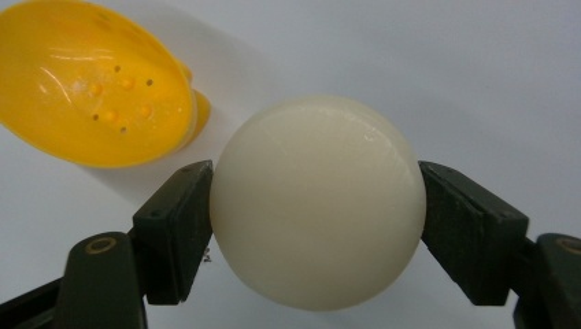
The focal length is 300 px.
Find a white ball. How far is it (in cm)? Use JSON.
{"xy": [317, 196], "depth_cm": 8.4}
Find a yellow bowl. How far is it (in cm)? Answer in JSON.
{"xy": [102, 104], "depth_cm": 17.6}
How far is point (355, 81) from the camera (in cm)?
17.9
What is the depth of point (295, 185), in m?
0.08
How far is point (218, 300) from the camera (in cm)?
17.7
